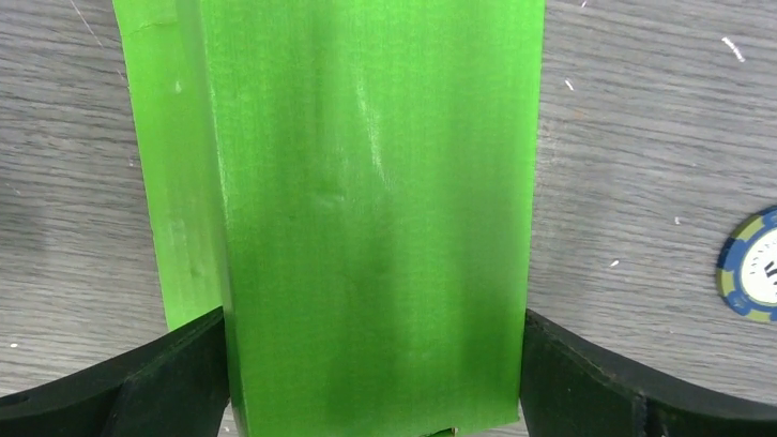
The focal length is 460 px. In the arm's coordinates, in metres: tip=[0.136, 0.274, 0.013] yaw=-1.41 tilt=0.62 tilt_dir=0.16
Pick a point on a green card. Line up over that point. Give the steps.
Green card: at (337, 112)
Spot straight below the gripper: (371, 319)
Offset right in the picture ≈ -0.007 m
Offset up in the picture ≈ 0.061 m
Picture right, in the arm's axes = (cos(yaw), sin(yaw)) = (cos(-1.41), sin(-1.41)) = (0.160, -0.987)
Picture up, in the arm's axes = (-sin(yaw), cos(yaw)) = (0.987, 0.160)
Move = offset right × picture right + offset up × picture up = -0.007 × (0.160, -0.987) + 0.061 × (0.987, 0.160) = (0.059, 0.017) m
New position = tip + move = (0.136, 0.274) + (0.059, 0.017) = (0.195, 0.291) m
Length of the move = √(0.059² + 0.017²) = 0.061 m
Already lined up (within 0.02 m)? 0.061 ≥ 0.02, so no
